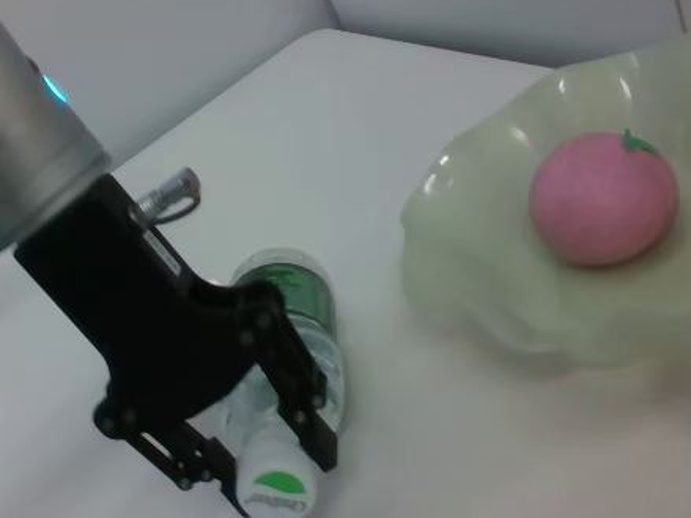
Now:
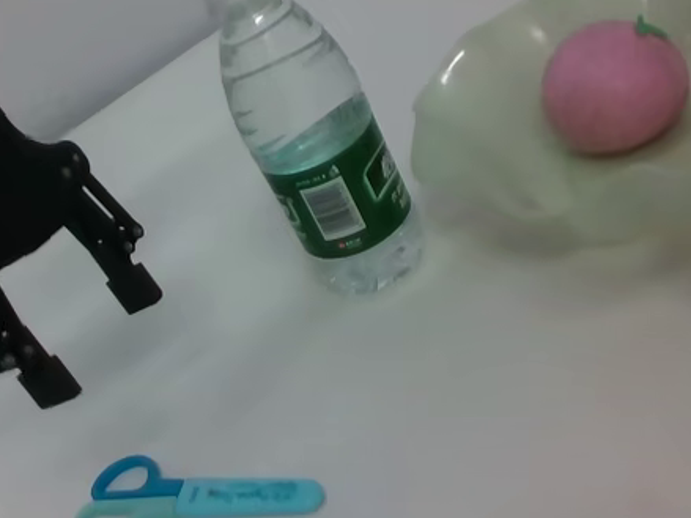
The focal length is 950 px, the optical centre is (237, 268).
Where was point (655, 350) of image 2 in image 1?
[657, 490]
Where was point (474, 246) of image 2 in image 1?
[468, 362]
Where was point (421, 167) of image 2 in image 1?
[411, 287]
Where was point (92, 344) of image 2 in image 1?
[79, 456]
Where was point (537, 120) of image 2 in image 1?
[526, 228]
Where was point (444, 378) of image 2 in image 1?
[443, 513]
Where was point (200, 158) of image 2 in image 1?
[187, 250]
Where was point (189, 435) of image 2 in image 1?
out of view
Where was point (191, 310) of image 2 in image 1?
hidden
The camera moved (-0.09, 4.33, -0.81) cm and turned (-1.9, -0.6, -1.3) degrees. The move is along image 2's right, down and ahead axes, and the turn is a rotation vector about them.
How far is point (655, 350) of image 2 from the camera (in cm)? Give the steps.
In image 1: (657, 490)
Lens distortion: small
Without the rotation = (657, 490) rotated by (1.9, 0.6, 1.3) degrees = (661, 467)
Parallax in y = 467 - 350 = 117 px
Pixels from centre = 467 - 268 = 199 px
Depth = (focal length * move down - pixels from centre * move ahead) / parallax = (950 * 4.33 - 199 * (-0.81)) / 117 = (4113.5 - (-161.19)) / 117 = 4274.69 / 117 = 36.5 cm
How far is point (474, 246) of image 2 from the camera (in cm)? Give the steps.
In image 1: (468, 362)
Lens distortion: small
Without the rotation = (468, 362) rotated by (1.9, 0.6, 1.3) degrees = (476, 336)
Parallax in y = 336 - 246 = 90 px
Pixels from centre = 336 - 268 = 68 px
Depth = (focal length * move down - pixels from centre * move ahead) / parallax = (950 * 4.33 - 68 * (-0.81)) / 90 = (4113.5 - (-55.08)) / 90 = 4168.58 / 90 = 46.3 cm
